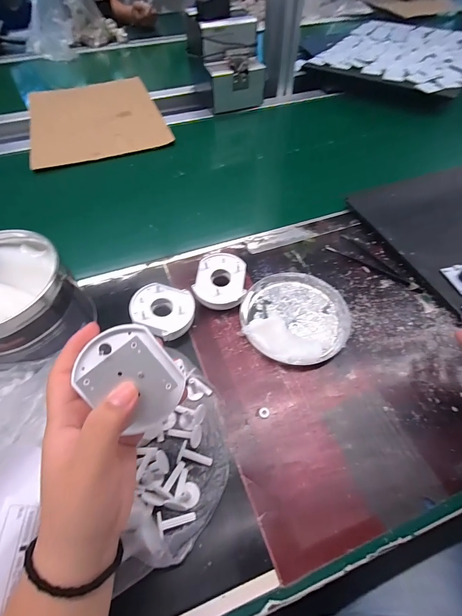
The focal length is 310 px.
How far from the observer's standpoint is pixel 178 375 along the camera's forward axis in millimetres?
211

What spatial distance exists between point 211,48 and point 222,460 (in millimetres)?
780

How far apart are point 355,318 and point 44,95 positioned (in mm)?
897

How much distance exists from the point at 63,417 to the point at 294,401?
22.0 cm

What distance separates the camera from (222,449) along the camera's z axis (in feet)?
0.981

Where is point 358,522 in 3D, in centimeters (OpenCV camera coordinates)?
(11.1, 18.6, 26.6)

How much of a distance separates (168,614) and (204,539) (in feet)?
0.171

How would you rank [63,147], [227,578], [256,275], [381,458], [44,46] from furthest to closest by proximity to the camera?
[44,46] > [63,147] > [256,275] > [381,458] > [227,578]

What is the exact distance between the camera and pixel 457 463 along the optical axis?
28.9 cm

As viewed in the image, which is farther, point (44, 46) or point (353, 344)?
point (44, 46)

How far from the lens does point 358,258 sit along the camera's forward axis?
1.440 ft

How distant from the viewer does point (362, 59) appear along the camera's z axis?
791 mm

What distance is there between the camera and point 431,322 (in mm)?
379

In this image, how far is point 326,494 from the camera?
0.278m

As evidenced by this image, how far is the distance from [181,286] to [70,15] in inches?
43.51

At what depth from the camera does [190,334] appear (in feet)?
1.219

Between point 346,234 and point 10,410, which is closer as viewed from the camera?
point 10,410

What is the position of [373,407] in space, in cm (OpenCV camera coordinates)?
(15.0, 10.5, 32.1)

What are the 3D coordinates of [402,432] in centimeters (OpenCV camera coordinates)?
(17.1, 12.5, 30.6)

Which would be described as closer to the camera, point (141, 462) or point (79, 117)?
point (141, 462)

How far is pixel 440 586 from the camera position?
1.211 ft

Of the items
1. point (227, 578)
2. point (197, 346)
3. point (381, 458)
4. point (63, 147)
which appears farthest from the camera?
point (63, 147)

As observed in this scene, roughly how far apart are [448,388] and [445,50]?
3.259ft
